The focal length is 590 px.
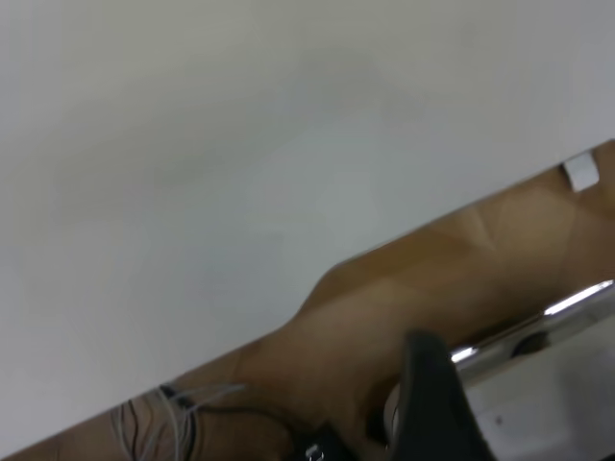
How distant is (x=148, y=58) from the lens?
1.523 ft

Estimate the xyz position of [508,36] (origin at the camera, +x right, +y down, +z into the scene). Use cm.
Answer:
(15.5, -16.0, 47.3)

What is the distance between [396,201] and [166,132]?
18.5 centimetres

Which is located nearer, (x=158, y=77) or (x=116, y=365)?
(x=116, y=365)

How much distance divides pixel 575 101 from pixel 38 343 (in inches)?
17.60

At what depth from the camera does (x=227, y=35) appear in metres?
0.468

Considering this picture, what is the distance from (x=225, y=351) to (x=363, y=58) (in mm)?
252

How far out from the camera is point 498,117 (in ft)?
1.523

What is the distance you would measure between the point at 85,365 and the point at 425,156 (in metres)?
0.299

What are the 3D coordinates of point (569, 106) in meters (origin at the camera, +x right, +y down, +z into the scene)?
(0.200, -0.103, 0.467)

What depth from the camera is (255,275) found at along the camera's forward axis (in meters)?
0.443

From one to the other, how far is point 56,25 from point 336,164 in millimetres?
246

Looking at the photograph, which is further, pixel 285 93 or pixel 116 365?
pixel 285 93

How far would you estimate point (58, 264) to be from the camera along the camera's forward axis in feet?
1.448

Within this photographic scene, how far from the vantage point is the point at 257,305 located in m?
0.440

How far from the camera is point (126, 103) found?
45.9 cm

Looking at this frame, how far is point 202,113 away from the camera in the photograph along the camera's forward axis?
45.9cm

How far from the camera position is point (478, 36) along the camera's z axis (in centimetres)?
47.3

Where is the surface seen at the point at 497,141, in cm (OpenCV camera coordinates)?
(14.3, -7.5, 46.2)

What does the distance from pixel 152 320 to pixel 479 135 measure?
0.287m
